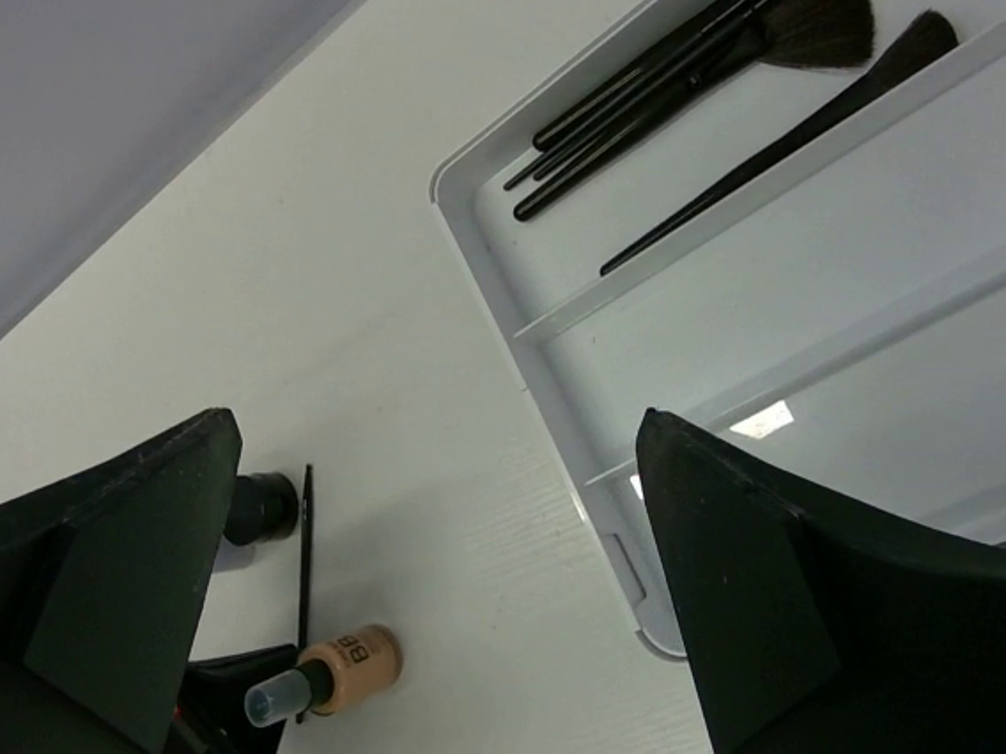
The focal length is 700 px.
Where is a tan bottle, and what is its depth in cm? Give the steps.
Pixel: (339, 673)
Opposite edges: (309, 648), (337, 712)
Span in pixels = √((337 - 309)² + (712 - 648)²) = 70 px
Real span ≈ 3.4 cm
Distance from the camera = focal length · real span / span in pixels = 700 · 3.4 / 70 = 34.0 cm
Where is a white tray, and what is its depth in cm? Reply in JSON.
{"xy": [771, 294], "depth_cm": 31.4}
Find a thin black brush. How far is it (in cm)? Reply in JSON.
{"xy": [928, 38], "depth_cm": 28.4}
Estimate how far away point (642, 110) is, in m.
0.347
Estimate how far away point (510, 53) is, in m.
0.412
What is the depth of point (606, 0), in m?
0.381
